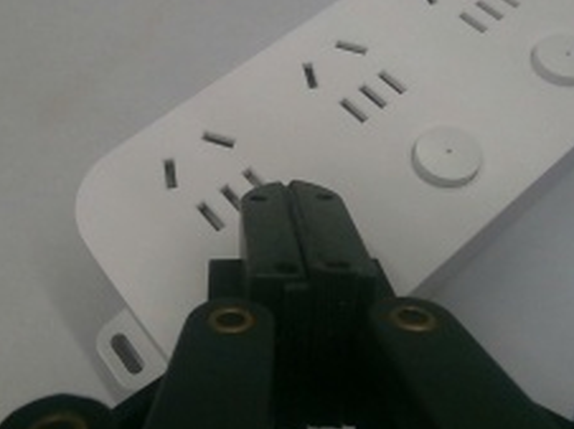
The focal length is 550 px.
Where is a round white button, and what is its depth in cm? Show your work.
Location: (445, 148)
Edges: (412, 157), (481, 157)
Size in the image = 481 − 412 = 69 px
Physical size ≈ 1.5 cm
Depth = focal length × physical size ÷ size in the image = 550 × 1.5 ÷ 69 = 12.0 cm
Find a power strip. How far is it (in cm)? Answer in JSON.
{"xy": [422, 102], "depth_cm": 12.8}
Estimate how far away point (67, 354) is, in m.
0.136
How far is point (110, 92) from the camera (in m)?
0.173
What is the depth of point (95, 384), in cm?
13.3
